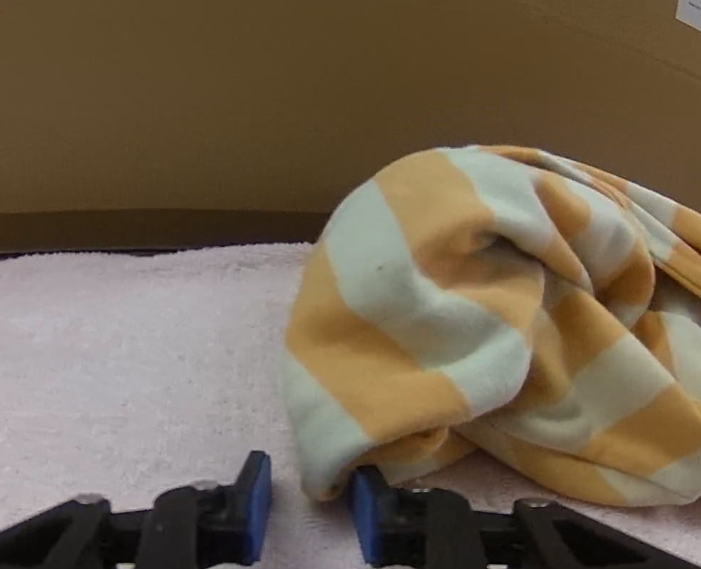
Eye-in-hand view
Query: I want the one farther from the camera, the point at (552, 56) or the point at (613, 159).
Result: the point at (613, 159)
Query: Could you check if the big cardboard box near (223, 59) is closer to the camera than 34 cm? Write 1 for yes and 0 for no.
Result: 1
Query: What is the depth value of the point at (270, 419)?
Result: approximately 17.8 cm
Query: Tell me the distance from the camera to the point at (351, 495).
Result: approximately 14.0 cm
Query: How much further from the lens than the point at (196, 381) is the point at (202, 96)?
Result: approximately 5.5 cm
